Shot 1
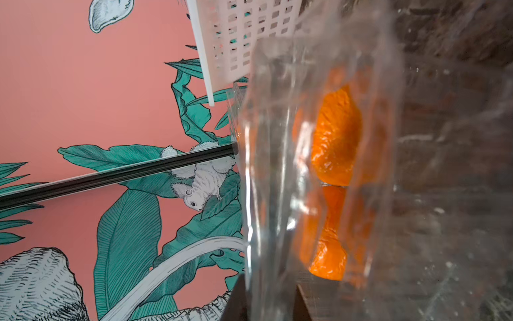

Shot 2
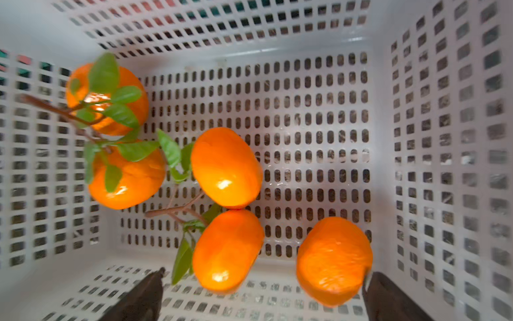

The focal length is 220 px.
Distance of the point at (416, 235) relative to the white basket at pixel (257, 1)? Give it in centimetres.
I get 19.4 cm.
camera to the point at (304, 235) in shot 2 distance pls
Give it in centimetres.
Its depth is about 20.0 cm.
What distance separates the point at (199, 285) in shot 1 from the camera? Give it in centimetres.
66.6 cm from the camera.
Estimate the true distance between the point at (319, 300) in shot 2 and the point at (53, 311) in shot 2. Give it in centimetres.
About 20.8 cm, straight-line.
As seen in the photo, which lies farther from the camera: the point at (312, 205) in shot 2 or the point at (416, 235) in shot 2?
The point at (312, 205) in shot 2 is the farther one.
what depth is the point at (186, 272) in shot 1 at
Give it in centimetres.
Its depth is about 67.9 cm.
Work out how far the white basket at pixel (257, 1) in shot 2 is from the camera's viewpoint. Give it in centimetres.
Approximately 16.9 cm.
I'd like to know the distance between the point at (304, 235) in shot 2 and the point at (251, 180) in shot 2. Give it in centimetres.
Straight line: 7.6 cm.
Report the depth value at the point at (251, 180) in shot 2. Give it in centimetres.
The point at (251, 180) in shot 2 sits about 16.3 cm away.
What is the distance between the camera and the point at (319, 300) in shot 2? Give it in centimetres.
Depth: 14.2 cm.
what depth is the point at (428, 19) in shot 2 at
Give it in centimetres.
About 13.3 cm.
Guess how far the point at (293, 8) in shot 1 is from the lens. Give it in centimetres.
It's about 20.1 cm away.
